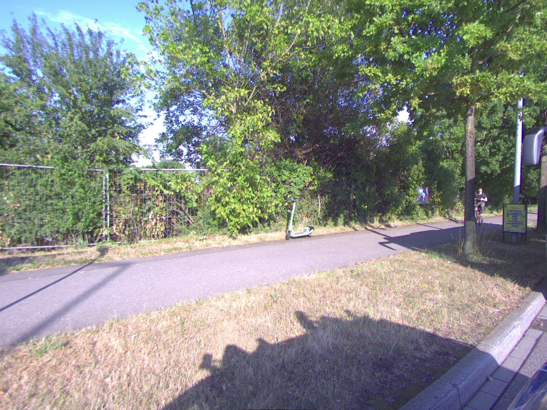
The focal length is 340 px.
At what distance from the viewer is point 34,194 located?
308 inches

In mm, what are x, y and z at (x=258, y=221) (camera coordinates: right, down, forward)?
(-397, 452, 9510)

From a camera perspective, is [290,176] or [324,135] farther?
[324,135]

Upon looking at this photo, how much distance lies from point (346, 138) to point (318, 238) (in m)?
5.47

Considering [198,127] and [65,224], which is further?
[198,127]

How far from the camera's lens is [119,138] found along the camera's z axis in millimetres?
8341

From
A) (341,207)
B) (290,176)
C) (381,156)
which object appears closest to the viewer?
(290,176)

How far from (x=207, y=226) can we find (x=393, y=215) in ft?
30.0

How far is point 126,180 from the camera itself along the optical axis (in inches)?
313

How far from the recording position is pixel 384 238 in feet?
33.9

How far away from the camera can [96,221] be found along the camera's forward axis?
8465 mm

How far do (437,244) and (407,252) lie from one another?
6.88ft

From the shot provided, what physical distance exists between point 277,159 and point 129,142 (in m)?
4.16

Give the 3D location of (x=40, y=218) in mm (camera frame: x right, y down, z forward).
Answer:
(-5466, 315, 8038)

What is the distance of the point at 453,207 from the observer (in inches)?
842

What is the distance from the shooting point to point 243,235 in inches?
364

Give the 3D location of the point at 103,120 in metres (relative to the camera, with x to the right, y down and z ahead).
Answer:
(-4.18, -2.00, 8.38)

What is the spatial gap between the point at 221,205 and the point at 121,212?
8.35 ft

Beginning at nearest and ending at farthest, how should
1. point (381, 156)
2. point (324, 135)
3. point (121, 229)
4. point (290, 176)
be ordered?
point (121, 229) → point (290, 176) → point (324, 135) → point (381, 156)

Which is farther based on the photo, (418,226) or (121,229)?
(418,226)

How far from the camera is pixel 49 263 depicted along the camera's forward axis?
235 inches

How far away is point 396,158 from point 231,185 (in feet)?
28.1

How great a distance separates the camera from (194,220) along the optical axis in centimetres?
949
